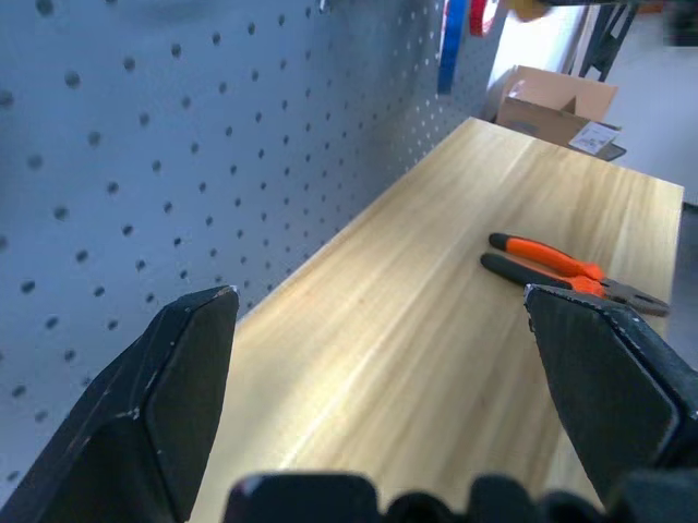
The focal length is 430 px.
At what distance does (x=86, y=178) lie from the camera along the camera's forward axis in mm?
184

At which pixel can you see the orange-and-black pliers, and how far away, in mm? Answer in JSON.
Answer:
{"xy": [587, 269], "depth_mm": 385}

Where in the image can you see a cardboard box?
(555, 105)

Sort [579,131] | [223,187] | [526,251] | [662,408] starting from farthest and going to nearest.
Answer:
[579,131], [526,251], [223,187], [662,408]

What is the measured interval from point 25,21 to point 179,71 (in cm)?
6.5

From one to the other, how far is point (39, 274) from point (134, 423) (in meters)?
0.164

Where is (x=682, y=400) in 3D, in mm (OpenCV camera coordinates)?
(48, 19, 61)

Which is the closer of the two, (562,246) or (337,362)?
(337,362)

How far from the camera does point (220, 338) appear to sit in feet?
0.300

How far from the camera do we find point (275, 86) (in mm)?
260

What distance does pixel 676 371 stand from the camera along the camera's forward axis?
0.214 ft

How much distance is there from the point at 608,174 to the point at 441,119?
9.04 inches

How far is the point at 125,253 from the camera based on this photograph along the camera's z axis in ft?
0.718

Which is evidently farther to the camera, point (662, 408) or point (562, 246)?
point (562, 246)

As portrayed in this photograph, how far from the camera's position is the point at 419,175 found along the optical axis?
0.518 m

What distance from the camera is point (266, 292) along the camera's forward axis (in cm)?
35.6

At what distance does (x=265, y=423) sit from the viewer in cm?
28.5

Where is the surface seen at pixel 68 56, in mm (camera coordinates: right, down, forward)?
(-104, -78, 157)

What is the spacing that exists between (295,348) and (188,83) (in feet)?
0.651
